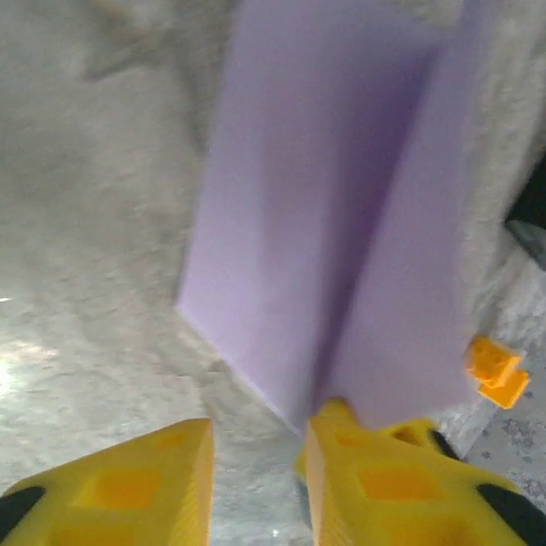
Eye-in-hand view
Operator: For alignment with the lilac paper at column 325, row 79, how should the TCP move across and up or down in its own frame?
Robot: It's 0.020 meters to the right and 0.067 meters up in the gripper's frame.
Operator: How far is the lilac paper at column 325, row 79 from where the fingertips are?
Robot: I'd put it at 0.105 meters.
